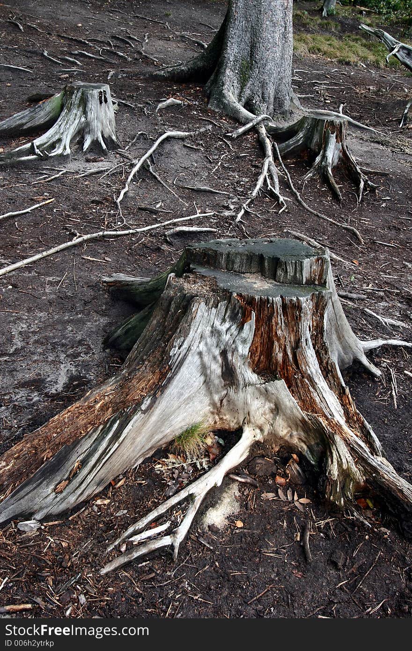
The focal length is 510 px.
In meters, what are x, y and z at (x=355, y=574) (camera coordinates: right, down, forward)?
(0.70, 1.16, 2.38)

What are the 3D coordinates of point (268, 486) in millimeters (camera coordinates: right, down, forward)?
(342, 876, 2762)

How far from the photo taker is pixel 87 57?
11594 millimetres

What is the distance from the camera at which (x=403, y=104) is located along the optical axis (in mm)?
11758

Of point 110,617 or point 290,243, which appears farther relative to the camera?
point 290,243

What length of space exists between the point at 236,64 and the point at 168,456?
790 centimetres

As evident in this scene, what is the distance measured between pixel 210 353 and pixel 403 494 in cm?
128

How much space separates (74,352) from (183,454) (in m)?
1.37

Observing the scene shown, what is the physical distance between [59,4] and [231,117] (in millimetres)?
9425

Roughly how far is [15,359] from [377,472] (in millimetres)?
2544

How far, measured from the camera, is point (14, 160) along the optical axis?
6742 millimetres

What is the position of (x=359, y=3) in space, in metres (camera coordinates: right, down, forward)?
(7.15, -15.00, 23.73)

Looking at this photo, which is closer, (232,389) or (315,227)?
(232,389)

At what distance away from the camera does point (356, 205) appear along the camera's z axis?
721 cm

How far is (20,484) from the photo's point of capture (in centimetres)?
257

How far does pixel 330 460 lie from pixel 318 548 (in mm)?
459

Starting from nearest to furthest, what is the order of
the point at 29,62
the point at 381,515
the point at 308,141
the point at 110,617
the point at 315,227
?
the point at 110,617
the point at 381,515
the point at 315,227
the point at 308,141
the point at 29,62

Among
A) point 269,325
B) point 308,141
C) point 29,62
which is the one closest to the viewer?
point 269,325

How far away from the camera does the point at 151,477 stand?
9.04 feet

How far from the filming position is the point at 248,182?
7211 mm

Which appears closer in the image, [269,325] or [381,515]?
[381,515]

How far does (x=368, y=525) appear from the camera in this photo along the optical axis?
2.59 m

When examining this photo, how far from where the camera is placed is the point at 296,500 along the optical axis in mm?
2707
